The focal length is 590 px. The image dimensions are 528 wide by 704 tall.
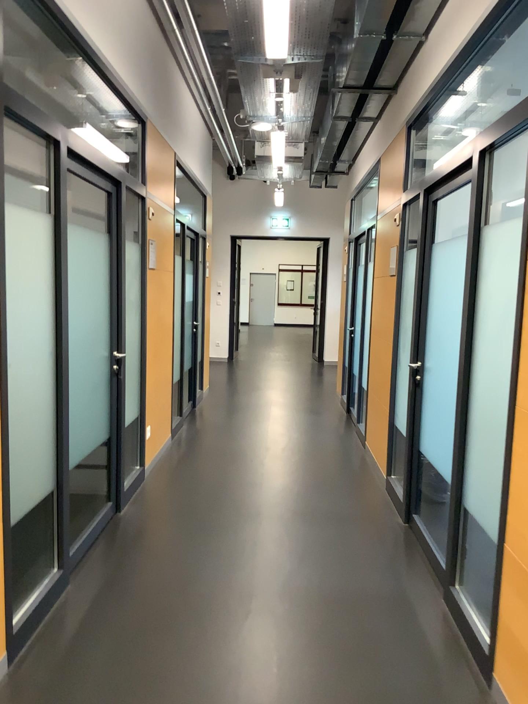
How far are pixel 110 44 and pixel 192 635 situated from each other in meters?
3.12

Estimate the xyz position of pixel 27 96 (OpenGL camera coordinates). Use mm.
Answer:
(-909, 970, -2244)

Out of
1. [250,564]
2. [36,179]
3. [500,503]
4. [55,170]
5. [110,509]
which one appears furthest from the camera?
[110,509]

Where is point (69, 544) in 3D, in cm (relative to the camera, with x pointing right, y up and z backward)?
(-96, -95, -286)

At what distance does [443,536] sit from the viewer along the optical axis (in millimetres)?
2758

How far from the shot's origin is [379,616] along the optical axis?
8.60 ft

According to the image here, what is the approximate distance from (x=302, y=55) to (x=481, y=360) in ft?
10.3

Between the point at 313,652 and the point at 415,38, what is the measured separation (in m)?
3.34

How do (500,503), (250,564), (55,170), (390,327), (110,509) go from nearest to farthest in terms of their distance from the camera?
(500,503)
(55,170)
(250,564)
(110,509)
(390,327)

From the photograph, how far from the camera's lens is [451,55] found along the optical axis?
287 cm

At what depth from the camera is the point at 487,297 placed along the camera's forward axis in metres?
2.49

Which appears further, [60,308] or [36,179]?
[60,308]

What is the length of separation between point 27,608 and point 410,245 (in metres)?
2.94

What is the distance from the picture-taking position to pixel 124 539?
133 inches

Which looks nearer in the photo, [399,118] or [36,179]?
[36,179]

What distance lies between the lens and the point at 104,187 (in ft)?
10.8

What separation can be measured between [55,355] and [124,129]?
1.84 metres

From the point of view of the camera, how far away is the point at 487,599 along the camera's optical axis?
2.29m

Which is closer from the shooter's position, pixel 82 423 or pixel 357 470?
pixel 82 423

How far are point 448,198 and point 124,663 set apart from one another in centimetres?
262

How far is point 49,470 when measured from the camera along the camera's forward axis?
8.30 feet

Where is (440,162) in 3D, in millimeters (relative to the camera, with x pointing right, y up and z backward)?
(931, 999, -3123)

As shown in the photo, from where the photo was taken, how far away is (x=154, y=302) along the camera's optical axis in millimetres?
4438
